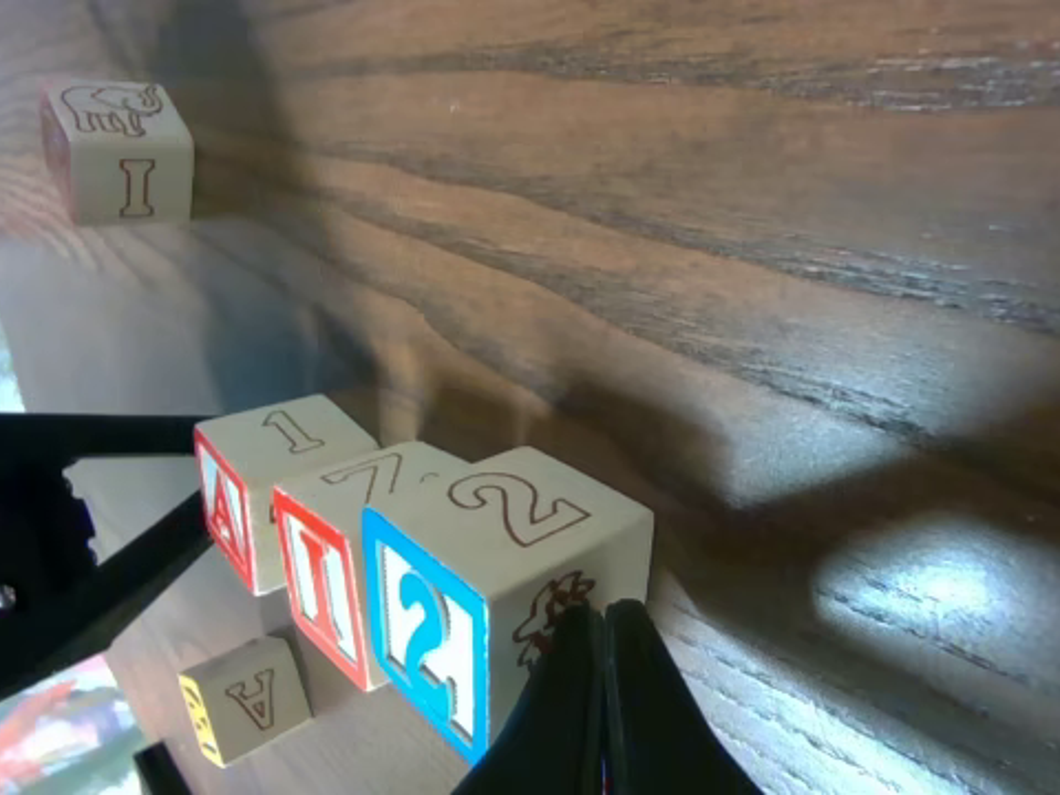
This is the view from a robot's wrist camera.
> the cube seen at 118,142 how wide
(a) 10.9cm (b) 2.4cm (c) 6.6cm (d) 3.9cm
(d)
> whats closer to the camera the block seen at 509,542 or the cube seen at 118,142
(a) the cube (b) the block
(b)
